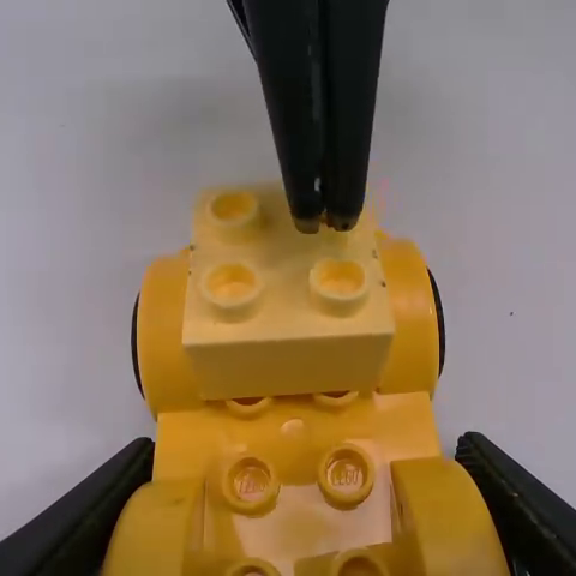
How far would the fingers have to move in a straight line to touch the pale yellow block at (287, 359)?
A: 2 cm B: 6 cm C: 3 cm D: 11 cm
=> C
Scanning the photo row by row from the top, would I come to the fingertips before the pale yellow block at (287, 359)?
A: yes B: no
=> B
